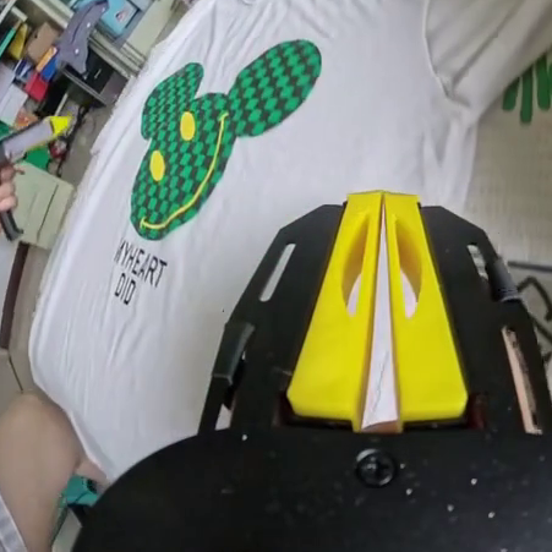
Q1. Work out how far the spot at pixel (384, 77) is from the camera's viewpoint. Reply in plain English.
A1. Roughly 23.4 cm from the viewpoint.

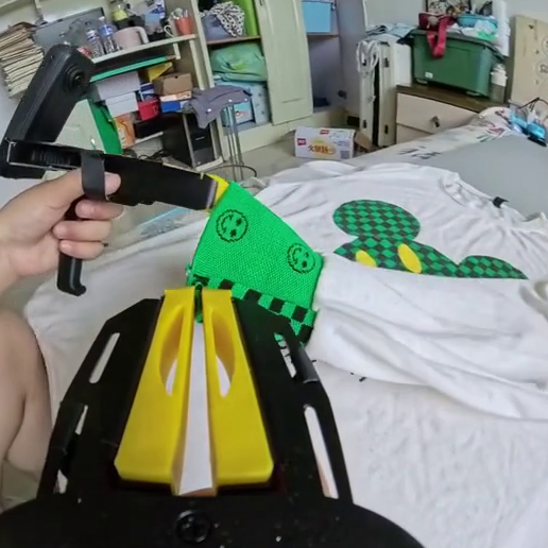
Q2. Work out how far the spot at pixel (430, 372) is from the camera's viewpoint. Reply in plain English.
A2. Roughly 23.0 cm from the viewpoint.

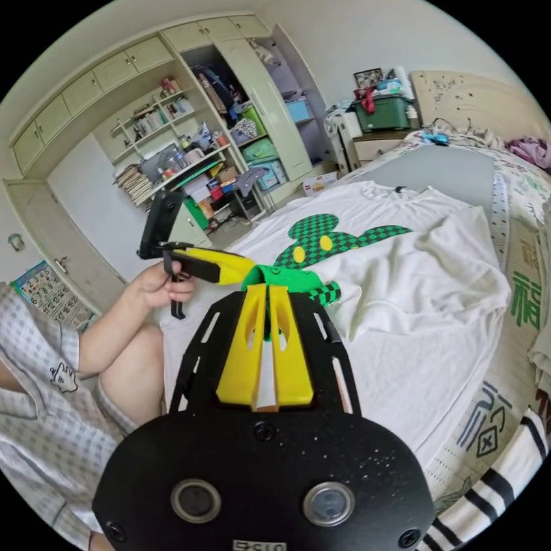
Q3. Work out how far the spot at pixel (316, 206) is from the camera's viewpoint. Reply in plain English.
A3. Roughly 50.1 cm from the viewpoint.

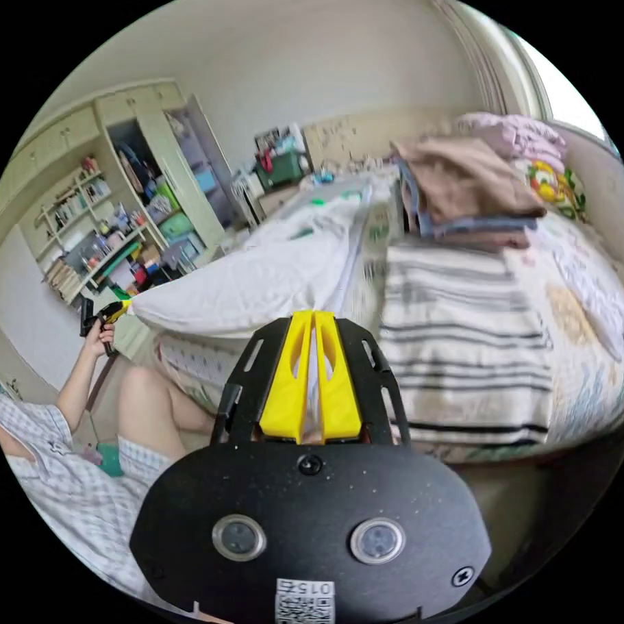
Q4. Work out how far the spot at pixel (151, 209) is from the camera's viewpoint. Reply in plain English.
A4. Roughly 151.1 cm from the viewpoint.

